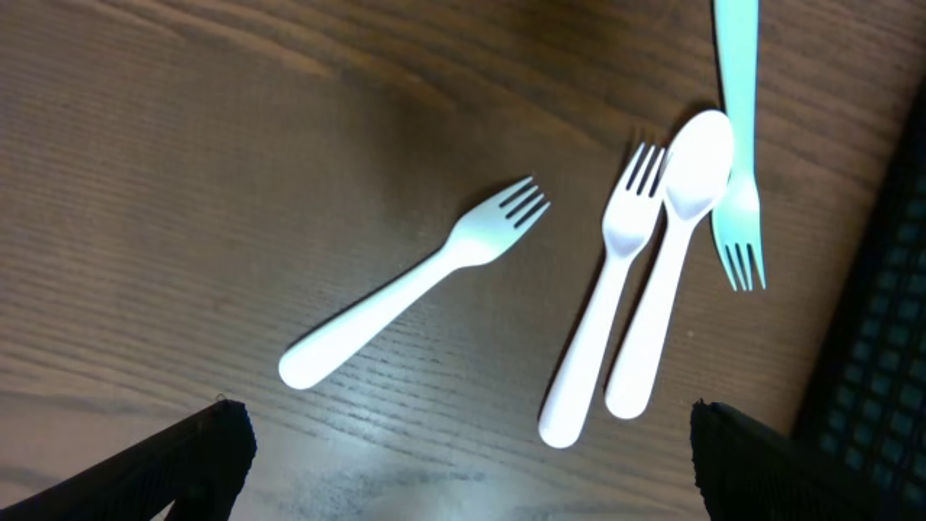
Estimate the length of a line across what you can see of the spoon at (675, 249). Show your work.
Real size ≈ 16.1 cm
Edge pixels: (632, 418), (712, 110)
Apparent size = sqrt((712 - 632)^2 + (418 - 110)^2) = 318 px
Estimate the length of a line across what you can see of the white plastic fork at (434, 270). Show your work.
Real size ≈ 16.0 cm
Edge pixels: (285, 383), (538, 193)
Apparent size = sqrt((538 - 285)^2 + (383 - 193)^2) = 316 px
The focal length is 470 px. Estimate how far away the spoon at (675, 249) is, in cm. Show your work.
Distance = focal length * real size / apparent size = 470 * 16.1 / 318 = 23.8 cm
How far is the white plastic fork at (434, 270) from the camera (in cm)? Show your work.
Distance = focal length * real size / apparent size = 470 * 16.0 / 316 = 23.8 cm
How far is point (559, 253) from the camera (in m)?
0.241
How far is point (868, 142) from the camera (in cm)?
24.4
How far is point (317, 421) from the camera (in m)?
0.243
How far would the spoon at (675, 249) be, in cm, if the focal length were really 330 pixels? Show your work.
Distance = focal length * real size / apparent size = 330 * 16.1 / 318 = 16.7 cm
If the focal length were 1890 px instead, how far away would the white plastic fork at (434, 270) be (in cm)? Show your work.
Distance = focal length * real size / apparent size = 1890 * 16.0 / 316 = 95.7 cm
